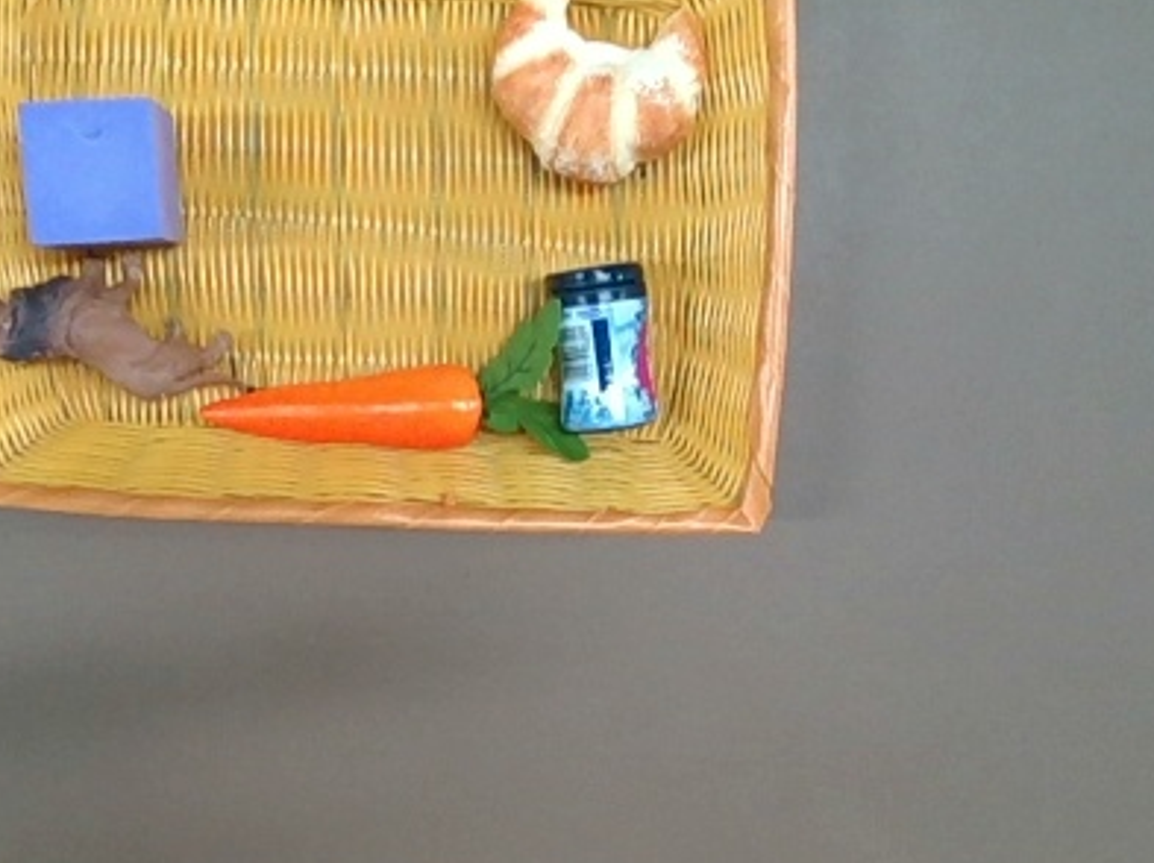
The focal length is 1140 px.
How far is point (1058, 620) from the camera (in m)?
0.618
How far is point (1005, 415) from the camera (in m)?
0.596
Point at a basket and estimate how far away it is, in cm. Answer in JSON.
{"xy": [309, 10], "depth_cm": 55.3}
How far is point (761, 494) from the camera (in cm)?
54.8
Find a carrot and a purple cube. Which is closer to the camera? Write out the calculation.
Carrot: pixel (421, 406), depth ≈ 55.9 cm
Purple cube: pixel (95, 154), depth ≈ 50.7 cm
Depths: 50.7 < 55.9
Closer to the camera: purple cube
